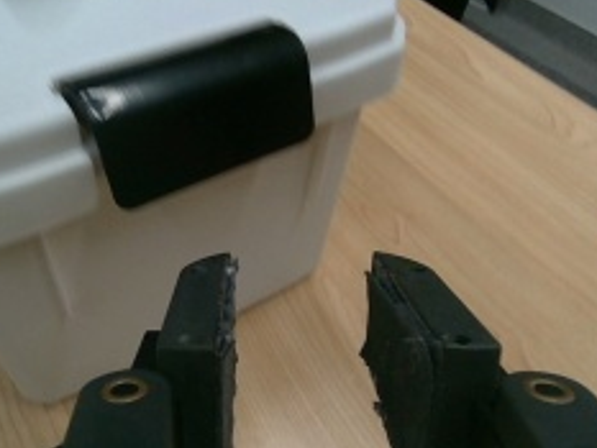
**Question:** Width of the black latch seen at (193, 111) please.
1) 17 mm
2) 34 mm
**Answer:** 2

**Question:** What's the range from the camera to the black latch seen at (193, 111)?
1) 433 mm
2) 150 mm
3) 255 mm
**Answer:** 2

